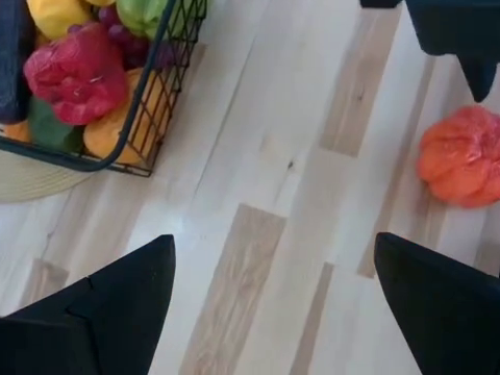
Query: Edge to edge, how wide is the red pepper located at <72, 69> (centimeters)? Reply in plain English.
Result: The red pepper located at <72, 69> has a width of 7.0 centimeters.
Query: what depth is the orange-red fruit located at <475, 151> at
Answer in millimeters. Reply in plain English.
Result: The camera sees the orange-red fruit located at <475, 151> at a depth of 252 millimeters.
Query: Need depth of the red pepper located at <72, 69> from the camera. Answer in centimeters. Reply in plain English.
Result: The camera sees the red pepper located at <72, 69> at a depth of 23.8 centimeters.
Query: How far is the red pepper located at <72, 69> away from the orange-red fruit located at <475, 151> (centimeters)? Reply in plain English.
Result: The red pepper located at <72, 69> and the orange-red fruit located at <475, 151> sit about 30.2 centimeters from each other.
